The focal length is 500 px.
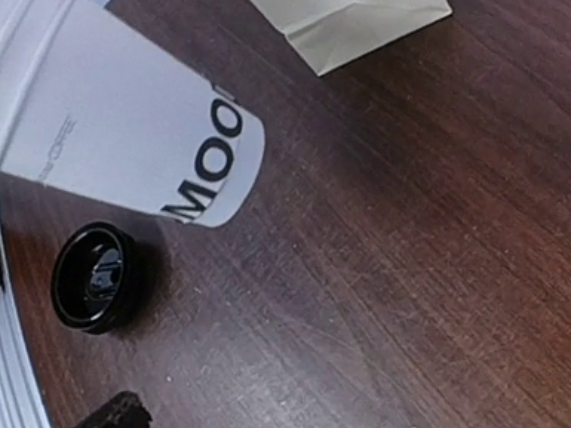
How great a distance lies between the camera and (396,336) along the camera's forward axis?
27.4 centimetres

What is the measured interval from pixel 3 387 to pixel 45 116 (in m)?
0.429

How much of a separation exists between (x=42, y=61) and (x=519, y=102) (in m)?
0.259

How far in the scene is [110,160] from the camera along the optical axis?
0.191 m

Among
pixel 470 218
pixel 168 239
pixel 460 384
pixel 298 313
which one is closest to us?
pixel 460 384

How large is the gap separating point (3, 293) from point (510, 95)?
0.550 meters

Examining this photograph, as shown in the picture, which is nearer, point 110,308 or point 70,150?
point 70,150

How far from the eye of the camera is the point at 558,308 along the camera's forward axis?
23.0 centimetres

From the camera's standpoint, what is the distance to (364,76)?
0.348 m

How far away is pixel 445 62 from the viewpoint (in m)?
0.315

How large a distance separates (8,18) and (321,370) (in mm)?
244

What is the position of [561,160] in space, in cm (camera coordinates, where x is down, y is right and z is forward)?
(-2.8, 15.5, 25.3)

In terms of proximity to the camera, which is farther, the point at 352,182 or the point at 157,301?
the point at 157,301

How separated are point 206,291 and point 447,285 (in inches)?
6.76

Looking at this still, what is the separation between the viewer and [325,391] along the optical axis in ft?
0.935

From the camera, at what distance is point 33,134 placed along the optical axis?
172 mm

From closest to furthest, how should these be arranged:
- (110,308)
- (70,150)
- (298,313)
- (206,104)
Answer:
1. (70,150)
2. (206,104)
3. (298,313)
4. (110,308)

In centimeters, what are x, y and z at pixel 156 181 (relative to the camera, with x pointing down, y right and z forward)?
(-1.3, -5.4, 20.6)

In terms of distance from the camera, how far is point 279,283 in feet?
1.077

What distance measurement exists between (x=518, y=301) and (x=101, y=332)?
0.301 meters

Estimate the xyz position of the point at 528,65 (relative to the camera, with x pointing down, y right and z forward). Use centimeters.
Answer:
(-9.2, 15.2, 28.1)

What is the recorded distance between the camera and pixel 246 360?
0.321 meters

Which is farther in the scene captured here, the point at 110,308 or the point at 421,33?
the point at 110,308
